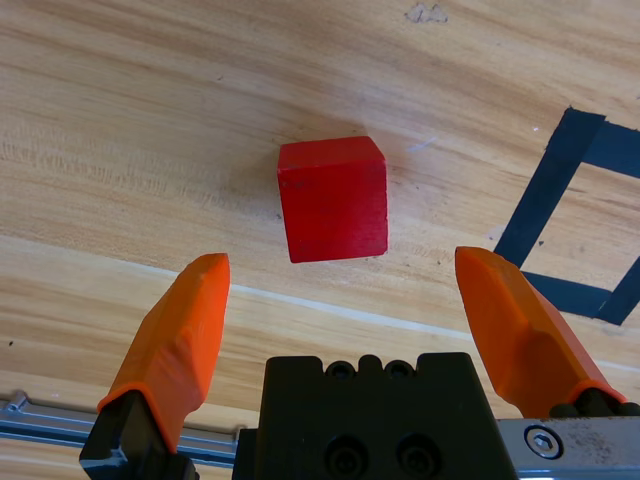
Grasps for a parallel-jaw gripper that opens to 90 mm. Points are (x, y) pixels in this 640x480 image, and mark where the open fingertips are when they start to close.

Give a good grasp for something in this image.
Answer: [[260, 196], [399, 181]]

